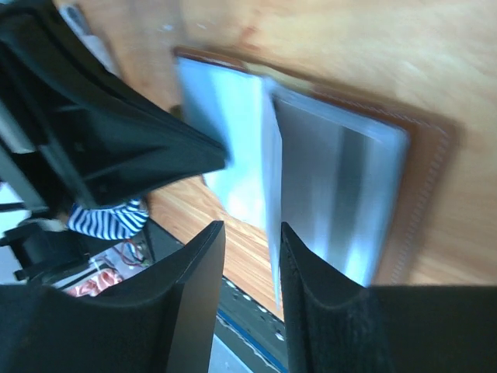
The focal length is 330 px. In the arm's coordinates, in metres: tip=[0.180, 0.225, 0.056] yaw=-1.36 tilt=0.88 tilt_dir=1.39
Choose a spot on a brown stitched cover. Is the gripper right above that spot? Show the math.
Brown stitched cover: at (431, 130)
Spot straight below the gripper: (307, 195)
Gap right in the picture ≈ 0.050 m
Gap up in the picture ≈ 0.051 m
Picture right, in the arm's axes = (cos(yaw), sin(yaw)) = (cos(-1.36), sin(-1.36)) = (0.209, -0.978)
Picture up, in the arm's axes = (-sin(yaw), cos(yaw)) = (0.978, 0.209)
Move = gap right * picture right + gap up * picture up = 0.050 * (0.209, -0.978) + 0.051 * (0.978, 0.209) = (0.060, -0.038) m
Target = tip + move = (0.180, 0.225) + (0.060, -0.038) = (0.240, 0.187) m
Length of the move = sqrt(0.060^2 + (-0.038)^2) = 0.071 m
Lined up (within 0.02 m)? 0.071 >= 0.02, so no
